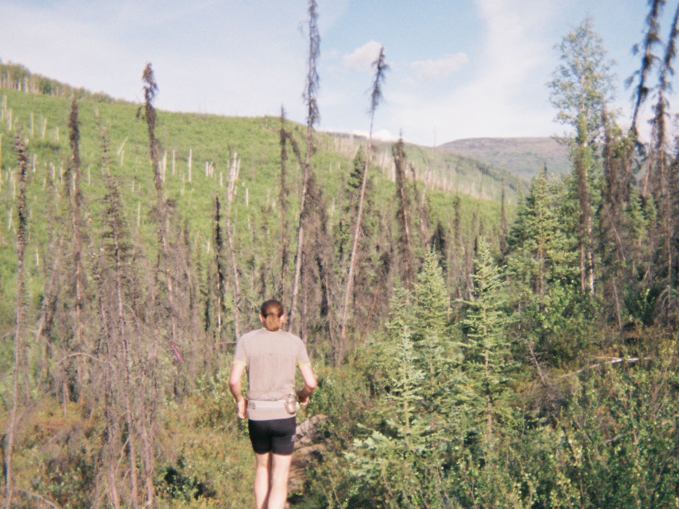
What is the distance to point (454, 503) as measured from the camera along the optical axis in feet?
13.5

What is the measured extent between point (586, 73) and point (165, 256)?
1182 inches

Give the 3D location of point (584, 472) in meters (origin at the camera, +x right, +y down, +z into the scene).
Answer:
(1.95, 1.73, 4.16)

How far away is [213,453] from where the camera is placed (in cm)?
735

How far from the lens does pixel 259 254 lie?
32978mm

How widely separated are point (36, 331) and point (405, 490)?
638 cm

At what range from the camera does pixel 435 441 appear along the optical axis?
539cm

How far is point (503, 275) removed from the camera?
12.0m

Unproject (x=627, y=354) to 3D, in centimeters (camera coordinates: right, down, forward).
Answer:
(434, 150, 791)

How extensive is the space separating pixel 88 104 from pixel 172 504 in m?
76.8

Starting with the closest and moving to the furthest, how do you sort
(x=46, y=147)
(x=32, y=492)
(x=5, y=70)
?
(x=32, y=492)
(x=46, y=147)
(x=5, y=70)

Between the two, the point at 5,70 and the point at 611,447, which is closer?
the point at 611,447

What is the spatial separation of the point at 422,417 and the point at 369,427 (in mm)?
1312

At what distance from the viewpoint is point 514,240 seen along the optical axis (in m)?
31.3

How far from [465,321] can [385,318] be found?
15445 millimetres

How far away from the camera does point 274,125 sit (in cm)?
7755

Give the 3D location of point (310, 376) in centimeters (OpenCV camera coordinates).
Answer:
(-26, 114, 521)

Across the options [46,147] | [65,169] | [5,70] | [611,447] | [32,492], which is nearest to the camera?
[611,447]

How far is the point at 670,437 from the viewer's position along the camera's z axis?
419 cm

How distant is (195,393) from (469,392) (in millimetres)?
6384

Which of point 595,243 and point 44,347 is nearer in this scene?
point 44,347

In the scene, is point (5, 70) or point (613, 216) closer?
point (613, 216)

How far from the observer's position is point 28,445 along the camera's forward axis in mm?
9910
